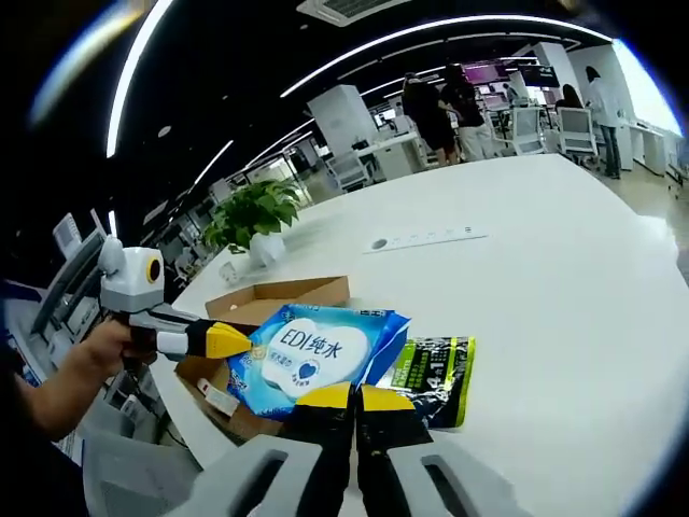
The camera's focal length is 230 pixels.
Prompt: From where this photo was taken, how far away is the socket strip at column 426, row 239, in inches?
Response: about 18.6 in

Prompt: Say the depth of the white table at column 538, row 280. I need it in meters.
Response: about 0.257 m

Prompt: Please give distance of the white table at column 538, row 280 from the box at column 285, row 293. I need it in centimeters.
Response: about 49.2 cm

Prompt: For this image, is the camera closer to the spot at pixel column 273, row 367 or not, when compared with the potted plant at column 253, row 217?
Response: yes

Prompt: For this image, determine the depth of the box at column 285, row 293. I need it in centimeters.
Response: about 49.7 cm

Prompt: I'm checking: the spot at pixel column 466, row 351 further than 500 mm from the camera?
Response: no

